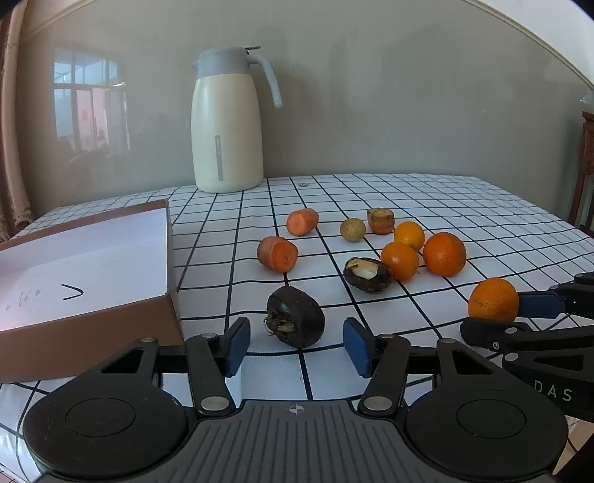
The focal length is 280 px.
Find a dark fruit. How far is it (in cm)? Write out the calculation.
Location: (295, 315)
Edge pixels: (267, 302), (323, 333)
Size in the image = √((323 - 267)² + (333 - 302)²) = 64 px
Actual size ≈ 3.7 cm
Distance = focal length · actual size / size in the image = 280 · 3.7 / 64 = 16.2 cm
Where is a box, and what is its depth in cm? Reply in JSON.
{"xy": [85, 261], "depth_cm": 25.6}
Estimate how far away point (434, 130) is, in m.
0.578
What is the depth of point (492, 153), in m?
0.619
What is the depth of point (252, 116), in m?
0.440
